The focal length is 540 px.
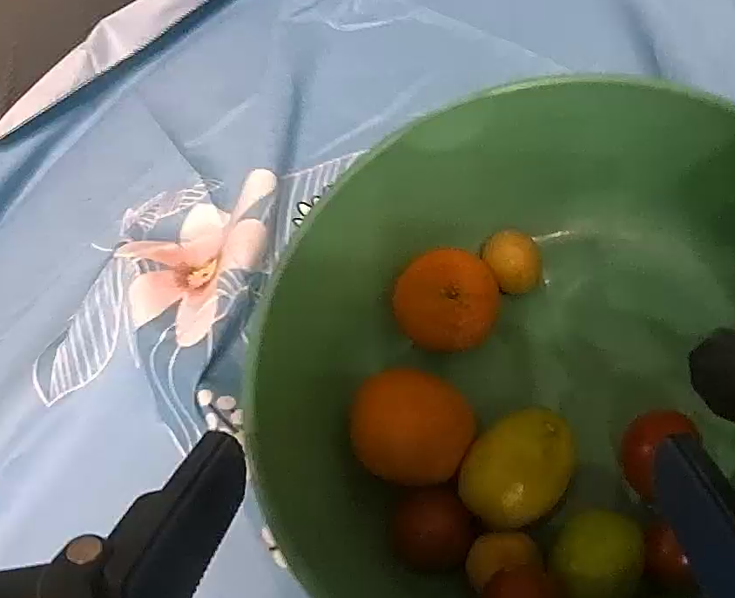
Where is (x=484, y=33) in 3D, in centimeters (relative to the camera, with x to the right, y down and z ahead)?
(7.5, -18.4, 33.0)

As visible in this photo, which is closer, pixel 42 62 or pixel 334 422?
pixel 334 422

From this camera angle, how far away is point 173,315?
245 mm

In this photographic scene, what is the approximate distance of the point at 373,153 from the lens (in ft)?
0.62

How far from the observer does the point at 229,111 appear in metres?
0.35

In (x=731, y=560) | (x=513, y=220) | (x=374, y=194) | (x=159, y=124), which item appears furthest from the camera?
(x=159, y=124)

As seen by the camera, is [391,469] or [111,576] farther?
[391,469]

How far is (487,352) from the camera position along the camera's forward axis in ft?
0.70

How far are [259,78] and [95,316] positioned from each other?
20.8 centimetres

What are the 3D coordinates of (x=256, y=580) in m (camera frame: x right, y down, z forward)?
(-0.050, 0.116, 0.199)

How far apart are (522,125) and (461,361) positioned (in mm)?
97

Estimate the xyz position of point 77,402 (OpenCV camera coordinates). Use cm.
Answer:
(-16.4, 5.6, 26.2)

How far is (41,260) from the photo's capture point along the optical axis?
355 millimetres

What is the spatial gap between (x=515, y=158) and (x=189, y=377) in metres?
0.16

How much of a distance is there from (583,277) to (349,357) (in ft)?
0.34

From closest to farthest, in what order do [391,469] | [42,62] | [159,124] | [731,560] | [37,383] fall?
[731,560] → [391,469] → [37,383] → [159,124] → [42,62]

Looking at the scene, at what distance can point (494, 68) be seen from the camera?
12.07 inches

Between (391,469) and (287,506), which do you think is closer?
(287,506)

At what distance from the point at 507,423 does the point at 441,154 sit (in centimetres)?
10.2

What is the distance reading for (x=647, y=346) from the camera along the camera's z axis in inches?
7.55

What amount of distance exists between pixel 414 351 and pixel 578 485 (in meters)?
0.08

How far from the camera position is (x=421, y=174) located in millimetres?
199

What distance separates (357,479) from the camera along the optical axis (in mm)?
180
